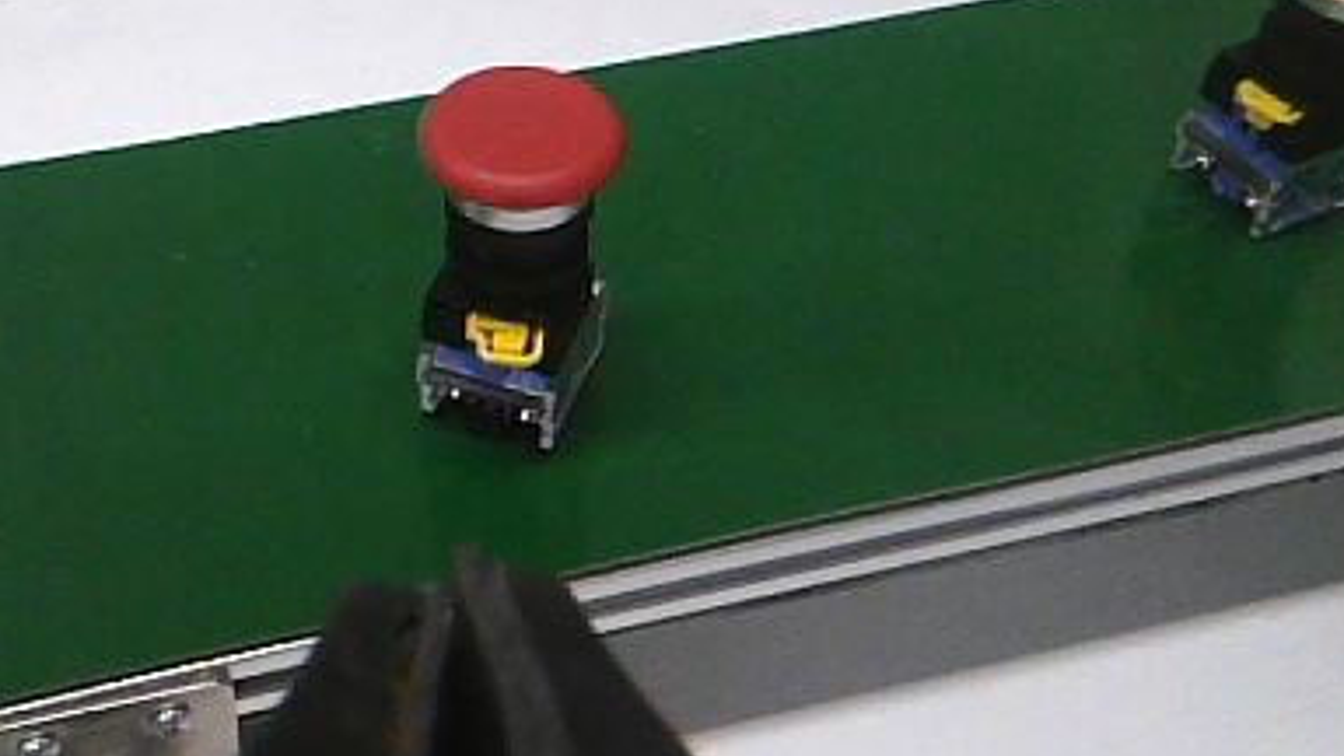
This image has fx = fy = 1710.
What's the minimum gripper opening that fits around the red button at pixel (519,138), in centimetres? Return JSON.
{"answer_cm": 4}
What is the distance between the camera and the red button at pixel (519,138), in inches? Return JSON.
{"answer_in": 12}
